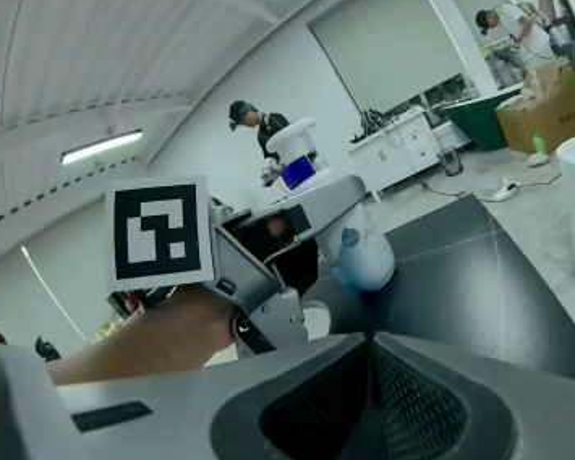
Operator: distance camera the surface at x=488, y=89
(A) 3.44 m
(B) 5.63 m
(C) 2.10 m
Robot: (C)
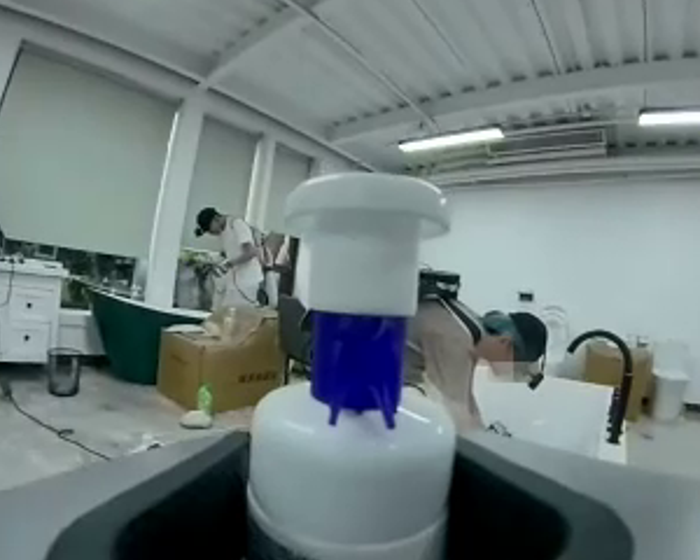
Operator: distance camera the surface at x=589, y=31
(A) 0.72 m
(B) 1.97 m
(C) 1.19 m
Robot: (B)
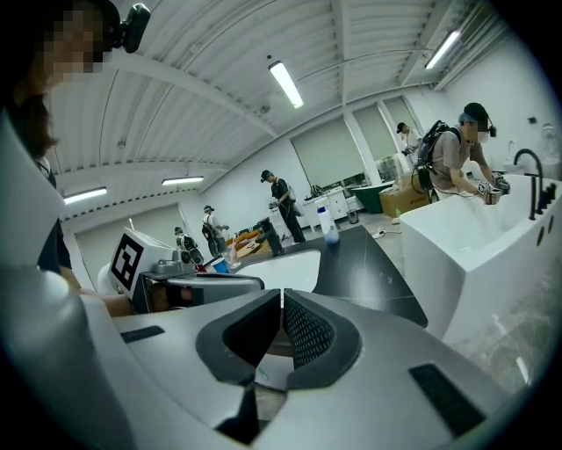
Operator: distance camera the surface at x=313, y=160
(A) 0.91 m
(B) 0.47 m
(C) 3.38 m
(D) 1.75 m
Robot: (C)
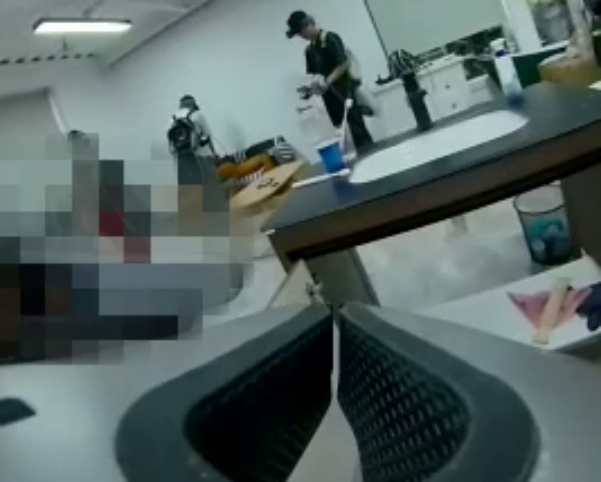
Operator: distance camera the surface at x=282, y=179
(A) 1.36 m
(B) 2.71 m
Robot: (B)
